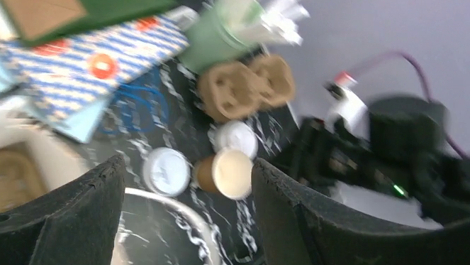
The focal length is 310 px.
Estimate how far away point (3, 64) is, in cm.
43.1
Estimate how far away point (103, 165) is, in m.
0.127
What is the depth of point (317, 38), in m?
0.700
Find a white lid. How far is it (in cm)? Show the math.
Pixel: (165, 172)
Endpoints: (162, 195), (171, 148)
Apparent size = sqrt((171 - 162)^2 + (195 - 148)^2) = 48 px
Actual size: about 8.8 cm
Distance = focal length * actual size / apparent size = 310 * 8.8 / 48 = 56.8 cm
